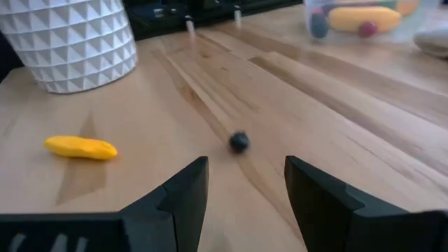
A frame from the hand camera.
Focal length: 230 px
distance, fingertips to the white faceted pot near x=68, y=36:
24.4 centimeters.
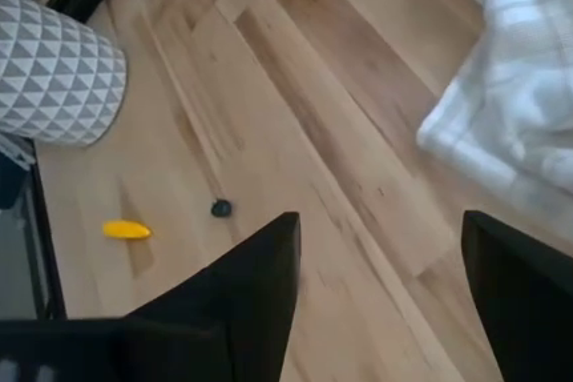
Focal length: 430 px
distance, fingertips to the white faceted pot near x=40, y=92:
41.0 centimeters.
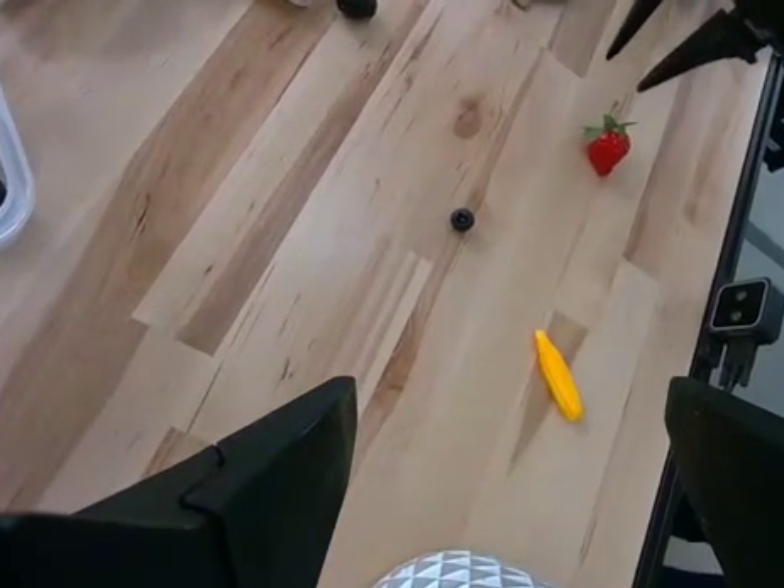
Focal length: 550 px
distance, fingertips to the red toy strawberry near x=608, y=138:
36.4 centimeters.
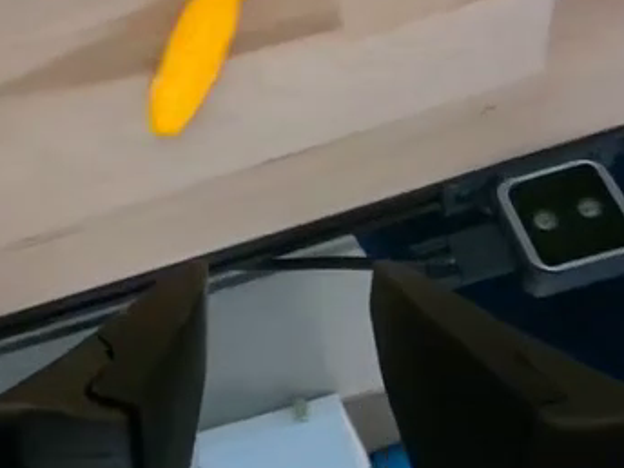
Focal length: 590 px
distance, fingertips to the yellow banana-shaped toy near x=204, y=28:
9.0 centimeters.
